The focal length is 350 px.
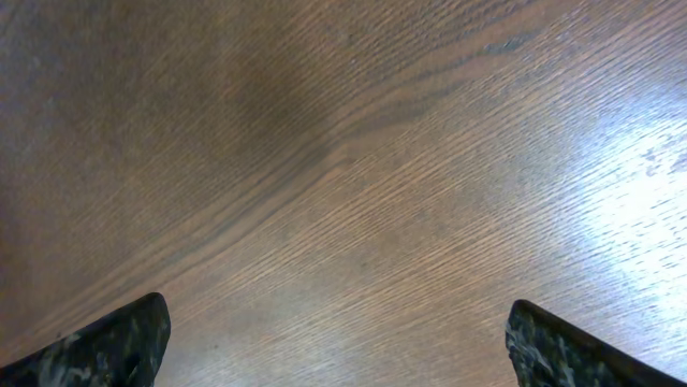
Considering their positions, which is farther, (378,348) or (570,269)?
(378,348)

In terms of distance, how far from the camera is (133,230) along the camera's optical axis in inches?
9.02

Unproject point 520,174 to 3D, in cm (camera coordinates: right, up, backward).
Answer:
(8.9, 0.9, -17.3)

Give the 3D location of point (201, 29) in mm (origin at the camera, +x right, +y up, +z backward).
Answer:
(-72, 84, -179)

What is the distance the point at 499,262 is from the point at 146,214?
216 mm

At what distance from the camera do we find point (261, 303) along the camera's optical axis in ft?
0.750

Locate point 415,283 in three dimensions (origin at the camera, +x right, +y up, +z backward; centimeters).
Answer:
(4.4, -5.3, -20.3)

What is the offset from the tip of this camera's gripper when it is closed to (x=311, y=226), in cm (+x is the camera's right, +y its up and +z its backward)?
(-1.7, 1.5, -10.9)

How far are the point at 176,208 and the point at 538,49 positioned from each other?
8.42 inches

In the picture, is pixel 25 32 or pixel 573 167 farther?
pixel 25 32

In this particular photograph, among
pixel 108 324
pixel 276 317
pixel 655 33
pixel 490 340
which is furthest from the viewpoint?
pixel 276 317

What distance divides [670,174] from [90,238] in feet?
1.106

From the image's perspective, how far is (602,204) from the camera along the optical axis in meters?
0.170

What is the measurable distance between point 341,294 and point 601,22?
0.187m

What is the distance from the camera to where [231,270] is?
0.224 metres

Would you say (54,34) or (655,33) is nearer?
(655,33)

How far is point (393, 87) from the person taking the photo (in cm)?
17.1

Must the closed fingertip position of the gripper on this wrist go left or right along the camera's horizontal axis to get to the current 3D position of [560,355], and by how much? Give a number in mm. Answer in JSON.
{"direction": "right", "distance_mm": 47}

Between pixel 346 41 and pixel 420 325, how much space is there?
0.166m

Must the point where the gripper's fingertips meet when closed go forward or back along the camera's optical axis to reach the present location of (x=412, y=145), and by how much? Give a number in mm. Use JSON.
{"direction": "forward", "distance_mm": 83}

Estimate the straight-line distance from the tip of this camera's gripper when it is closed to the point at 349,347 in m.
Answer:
0.149

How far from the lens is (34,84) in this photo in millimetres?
207

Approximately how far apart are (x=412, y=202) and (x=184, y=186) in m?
0.136

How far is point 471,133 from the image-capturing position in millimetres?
171

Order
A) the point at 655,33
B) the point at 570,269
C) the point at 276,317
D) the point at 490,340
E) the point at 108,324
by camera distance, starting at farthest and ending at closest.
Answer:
the point at 276,317
the point at 490,340
the point at 570,269
the point at 655,33
the point at 108,324

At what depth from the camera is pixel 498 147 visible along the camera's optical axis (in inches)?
6.72

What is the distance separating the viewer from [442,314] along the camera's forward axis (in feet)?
0.678
